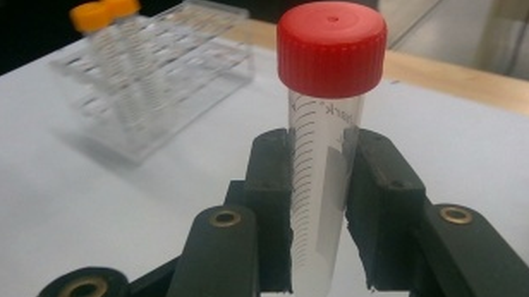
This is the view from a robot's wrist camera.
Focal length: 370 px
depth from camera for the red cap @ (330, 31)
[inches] 2.4 inches.
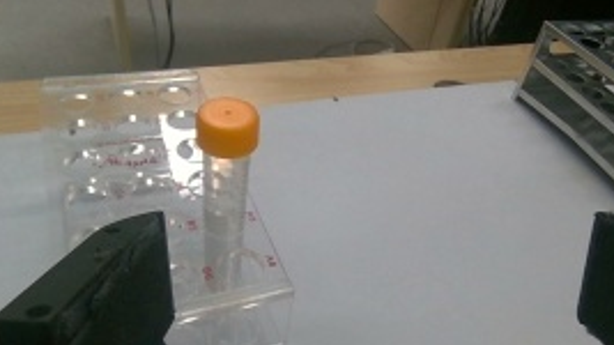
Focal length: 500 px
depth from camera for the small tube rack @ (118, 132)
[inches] 9.1 inches.
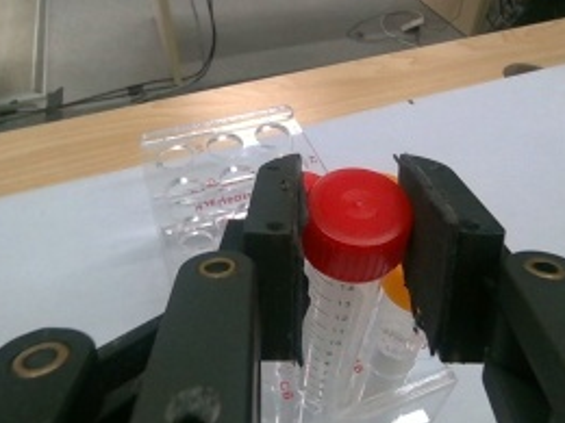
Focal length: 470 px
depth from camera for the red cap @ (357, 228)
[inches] 3.7 inches.
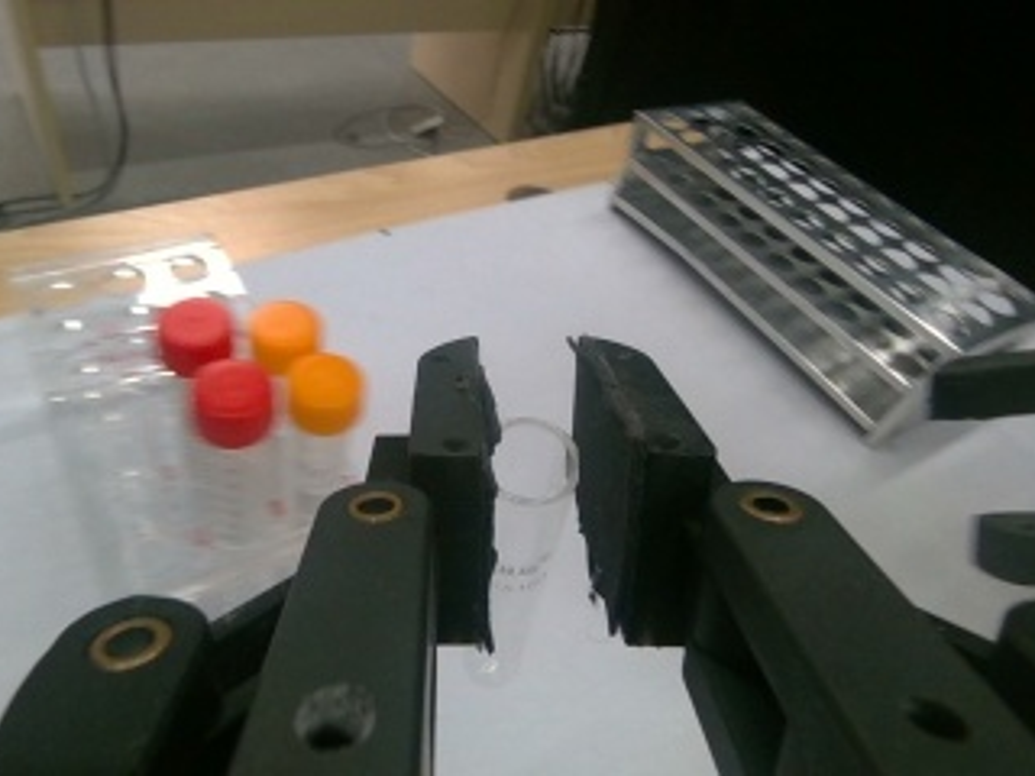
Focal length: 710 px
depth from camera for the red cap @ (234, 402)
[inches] 6.6 inches.
